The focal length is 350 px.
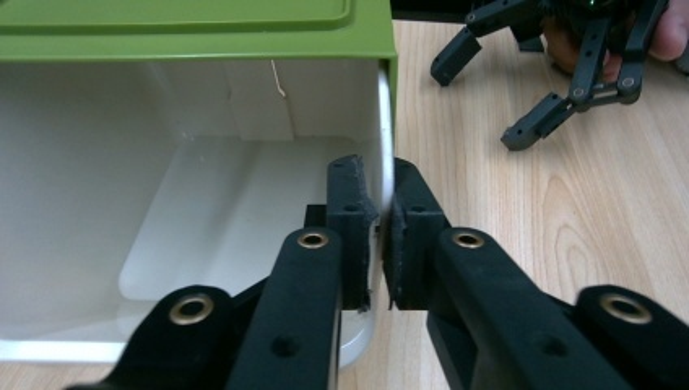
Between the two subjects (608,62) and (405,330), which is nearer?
(405,330)

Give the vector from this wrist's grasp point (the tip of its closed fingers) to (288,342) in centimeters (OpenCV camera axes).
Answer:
(-1.8, 2.0, -5.9)

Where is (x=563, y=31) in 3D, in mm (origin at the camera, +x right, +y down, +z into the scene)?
(154, -116, 247)

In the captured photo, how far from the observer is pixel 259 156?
23.9 cm

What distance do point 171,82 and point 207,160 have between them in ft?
0.174

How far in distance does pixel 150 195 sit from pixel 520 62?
30.5 cm

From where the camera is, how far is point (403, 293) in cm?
8.5

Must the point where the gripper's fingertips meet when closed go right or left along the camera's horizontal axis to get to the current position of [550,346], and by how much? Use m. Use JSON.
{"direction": "right", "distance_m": 0.020}

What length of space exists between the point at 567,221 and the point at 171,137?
0.258 m

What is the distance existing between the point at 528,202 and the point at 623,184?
64 millimetres

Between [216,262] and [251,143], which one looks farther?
[251,143]

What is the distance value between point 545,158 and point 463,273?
8.15 inches

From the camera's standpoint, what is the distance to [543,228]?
8.02 inches

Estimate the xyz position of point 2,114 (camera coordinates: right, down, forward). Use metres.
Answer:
(-0.133, -0.031, 0.137)

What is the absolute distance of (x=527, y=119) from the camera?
215 mm

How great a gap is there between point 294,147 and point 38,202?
14.0 centimetres

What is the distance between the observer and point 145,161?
216 mm

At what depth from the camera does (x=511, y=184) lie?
0.223m

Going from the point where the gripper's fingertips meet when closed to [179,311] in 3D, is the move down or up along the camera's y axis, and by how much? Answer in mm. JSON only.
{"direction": "down", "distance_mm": 18}

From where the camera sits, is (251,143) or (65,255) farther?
(251,143)

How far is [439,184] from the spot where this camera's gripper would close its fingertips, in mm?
123

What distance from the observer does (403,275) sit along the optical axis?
0.084 metres

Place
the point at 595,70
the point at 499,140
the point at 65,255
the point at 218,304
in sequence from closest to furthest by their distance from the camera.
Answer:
1. the point at 218,304
2. the point at 65,255
3. the point at 595,70
4. the point at 499,140

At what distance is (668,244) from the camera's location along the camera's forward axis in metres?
0.196

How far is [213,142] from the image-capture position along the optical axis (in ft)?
0.815

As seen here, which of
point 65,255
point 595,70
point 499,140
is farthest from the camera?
point 499,140

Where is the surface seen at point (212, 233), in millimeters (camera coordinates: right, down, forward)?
(-77, 22, 205)
